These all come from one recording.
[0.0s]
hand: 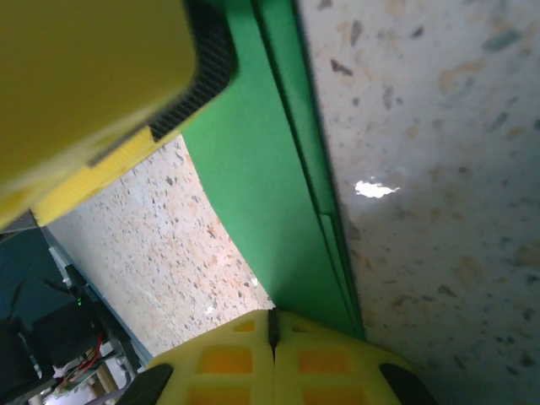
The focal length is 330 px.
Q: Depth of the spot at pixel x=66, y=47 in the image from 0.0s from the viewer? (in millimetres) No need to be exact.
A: 32
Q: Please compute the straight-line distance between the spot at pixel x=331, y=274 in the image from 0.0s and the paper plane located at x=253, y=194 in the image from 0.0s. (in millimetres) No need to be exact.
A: 25
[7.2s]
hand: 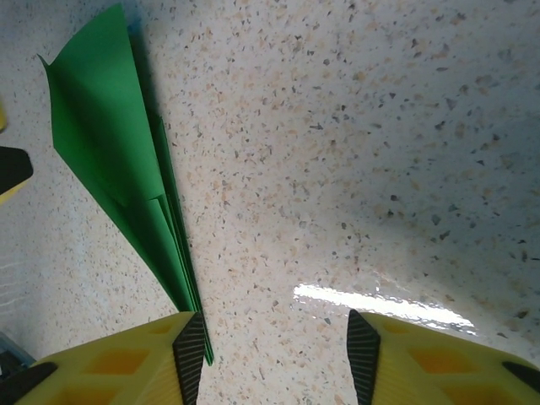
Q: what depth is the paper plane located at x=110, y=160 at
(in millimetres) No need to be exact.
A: 204
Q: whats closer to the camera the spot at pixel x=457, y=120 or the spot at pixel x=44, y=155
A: spot at pixel x=457, y=120
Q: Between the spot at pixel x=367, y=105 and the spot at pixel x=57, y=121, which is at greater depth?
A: spot at pixel x=57, y=121
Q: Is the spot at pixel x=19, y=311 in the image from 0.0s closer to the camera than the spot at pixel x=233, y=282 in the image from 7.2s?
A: No.
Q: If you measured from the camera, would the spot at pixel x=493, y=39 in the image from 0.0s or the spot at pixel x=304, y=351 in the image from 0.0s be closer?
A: spot at pixel x=493, y=39 in the image from 0.0s
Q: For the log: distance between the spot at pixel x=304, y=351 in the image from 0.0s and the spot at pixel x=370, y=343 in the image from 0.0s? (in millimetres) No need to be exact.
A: 15
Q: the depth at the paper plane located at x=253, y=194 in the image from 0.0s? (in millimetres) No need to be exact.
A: 76
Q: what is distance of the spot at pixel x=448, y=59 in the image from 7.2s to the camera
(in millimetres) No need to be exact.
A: 94
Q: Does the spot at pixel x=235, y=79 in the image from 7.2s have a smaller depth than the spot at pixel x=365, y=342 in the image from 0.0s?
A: No.
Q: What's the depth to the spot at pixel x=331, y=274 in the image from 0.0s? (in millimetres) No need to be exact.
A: 68
